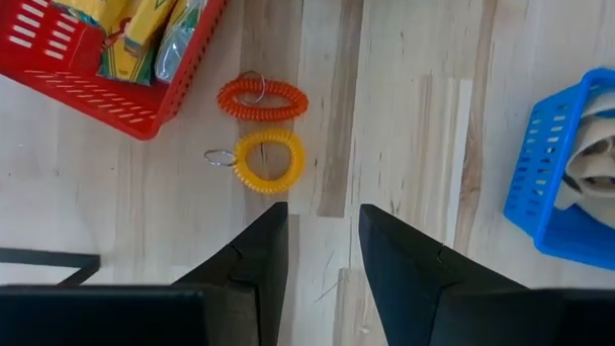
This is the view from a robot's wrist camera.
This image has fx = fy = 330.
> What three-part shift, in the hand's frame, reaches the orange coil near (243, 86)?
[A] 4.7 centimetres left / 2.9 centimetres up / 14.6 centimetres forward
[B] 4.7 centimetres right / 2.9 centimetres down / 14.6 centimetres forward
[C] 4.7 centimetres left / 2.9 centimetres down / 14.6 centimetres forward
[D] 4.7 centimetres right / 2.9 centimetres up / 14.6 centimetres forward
A
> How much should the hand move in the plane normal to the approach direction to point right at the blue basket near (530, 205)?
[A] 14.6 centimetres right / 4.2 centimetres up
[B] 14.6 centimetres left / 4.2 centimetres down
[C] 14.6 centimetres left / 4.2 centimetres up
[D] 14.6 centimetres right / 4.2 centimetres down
D
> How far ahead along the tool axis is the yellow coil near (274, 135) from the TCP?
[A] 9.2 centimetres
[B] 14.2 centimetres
B
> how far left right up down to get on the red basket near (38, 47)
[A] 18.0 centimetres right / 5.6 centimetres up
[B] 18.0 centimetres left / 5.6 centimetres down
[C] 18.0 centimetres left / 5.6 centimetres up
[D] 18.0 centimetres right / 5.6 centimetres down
C
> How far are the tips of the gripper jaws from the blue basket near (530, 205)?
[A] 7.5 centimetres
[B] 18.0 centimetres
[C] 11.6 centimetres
B
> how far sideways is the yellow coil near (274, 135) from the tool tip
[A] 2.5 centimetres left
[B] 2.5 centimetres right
A
